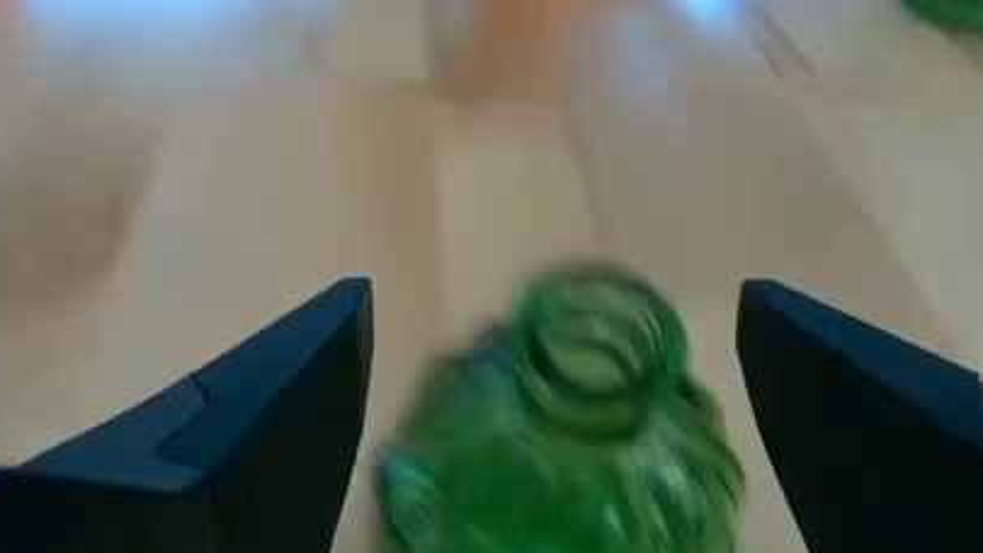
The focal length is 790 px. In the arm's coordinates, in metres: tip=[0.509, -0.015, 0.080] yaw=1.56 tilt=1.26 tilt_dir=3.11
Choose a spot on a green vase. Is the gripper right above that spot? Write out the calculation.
Green vase: at (564, 432)
Spot straight below the gripper: (544, 361)
Gap right in the image ≈ 0.004 m
Gap up in the image ≈ -0.006 m
Image right, in the arm's axes = (cos(yaw), sin(yaw)) = (cos(1.56), sin(1.56)) = (0.011, 1.000)
Image up, in the arm's axes = (-sin(yaw), cos(yaw)) = (-1.000, 0.011)
Move = gap right · image right + gap up · image up = 0.004 · (0.011, 1.000) + (-0.006) · (-1.000, 0.011) = (0.006, 0.004) m
New position = tip + move = (0.509, -0.015) + (0.006, 0.004) = (0.515, -0.011) m
Distance to move = √(0.006² + 0.004²) = 0.007 m
Lined up (within 0.02 m)? 0.007 < 0.02, so yes
